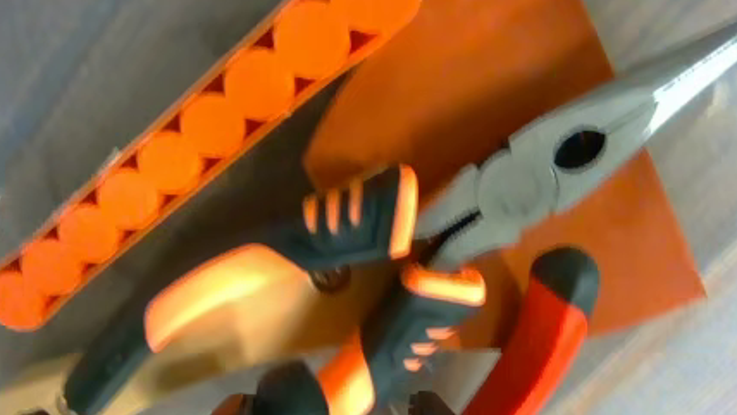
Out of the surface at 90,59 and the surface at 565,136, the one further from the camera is the surface at 90,59.
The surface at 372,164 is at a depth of 128 mm.
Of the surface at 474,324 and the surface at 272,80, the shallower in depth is the surface at 272,80.
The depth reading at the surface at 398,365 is 121 mm.
